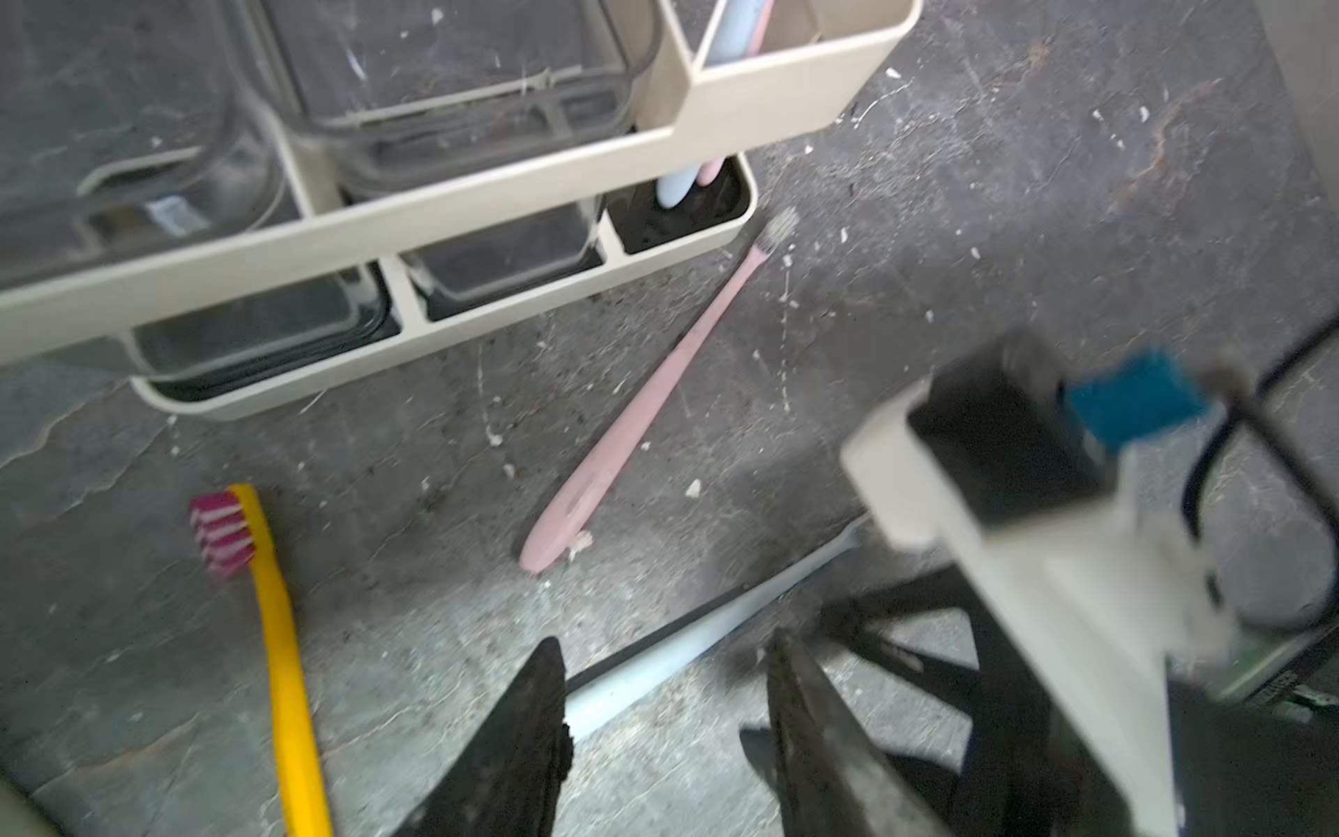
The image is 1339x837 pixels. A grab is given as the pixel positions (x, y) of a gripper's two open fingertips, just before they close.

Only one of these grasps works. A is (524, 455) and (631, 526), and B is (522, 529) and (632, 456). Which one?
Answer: A

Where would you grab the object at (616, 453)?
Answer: [[547, 455], [619, 517]]

